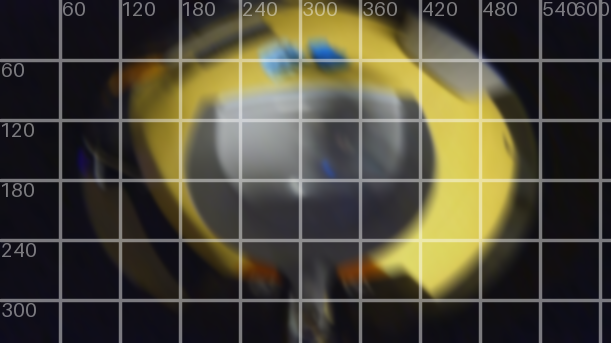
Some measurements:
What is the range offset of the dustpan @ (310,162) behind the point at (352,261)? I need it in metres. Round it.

0.04 metres

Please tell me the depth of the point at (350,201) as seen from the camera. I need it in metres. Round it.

0.14 metres

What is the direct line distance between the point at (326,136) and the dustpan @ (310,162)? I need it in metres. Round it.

0.03 metres

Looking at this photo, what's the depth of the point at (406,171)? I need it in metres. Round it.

0.12 metres

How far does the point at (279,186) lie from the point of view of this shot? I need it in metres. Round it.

0.14 metres

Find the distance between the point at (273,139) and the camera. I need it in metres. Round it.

0.13 metres

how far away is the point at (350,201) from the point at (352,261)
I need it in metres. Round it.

0.06 metres

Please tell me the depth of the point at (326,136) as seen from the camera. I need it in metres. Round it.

0.13 metres

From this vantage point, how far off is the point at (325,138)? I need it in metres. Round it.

0.13 metres

